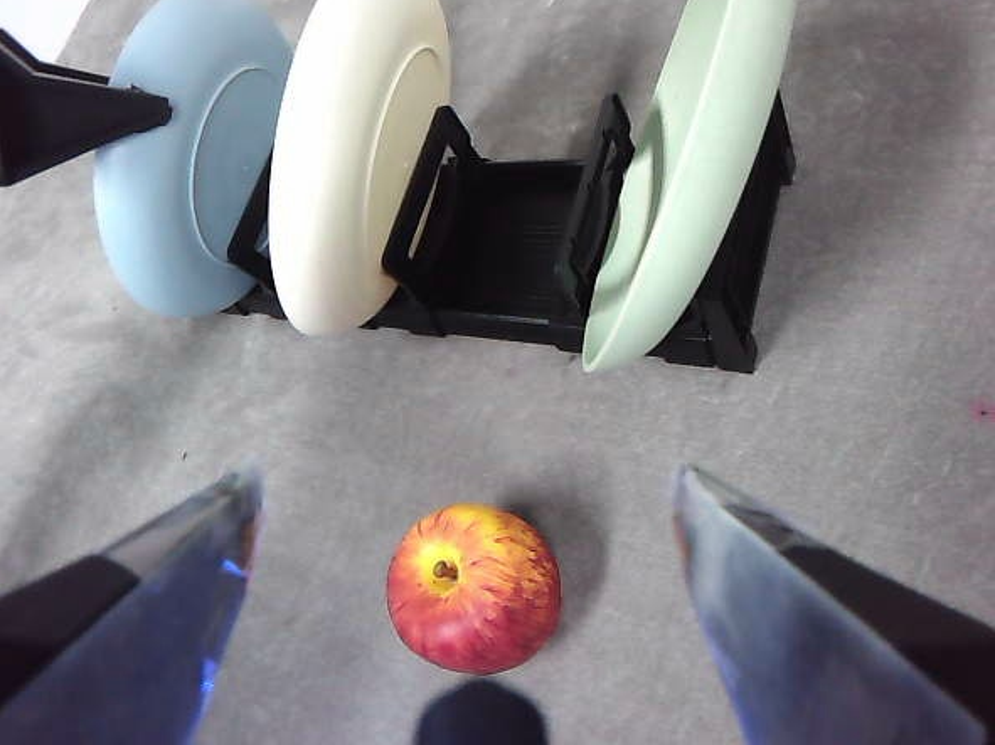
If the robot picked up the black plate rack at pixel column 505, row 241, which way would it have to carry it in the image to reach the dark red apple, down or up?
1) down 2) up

1

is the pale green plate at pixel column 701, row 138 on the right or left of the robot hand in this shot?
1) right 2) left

1

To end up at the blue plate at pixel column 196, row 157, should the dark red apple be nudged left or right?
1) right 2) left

2

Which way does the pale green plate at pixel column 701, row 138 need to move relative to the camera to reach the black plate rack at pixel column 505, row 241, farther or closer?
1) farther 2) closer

1

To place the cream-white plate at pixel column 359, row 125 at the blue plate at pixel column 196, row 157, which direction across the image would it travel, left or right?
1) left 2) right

1

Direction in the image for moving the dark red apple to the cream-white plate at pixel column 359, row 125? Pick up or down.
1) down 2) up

2

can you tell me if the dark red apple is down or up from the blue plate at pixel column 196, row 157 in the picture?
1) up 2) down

2

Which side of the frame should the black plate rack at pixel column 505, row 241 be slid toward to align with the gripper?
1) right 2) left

2

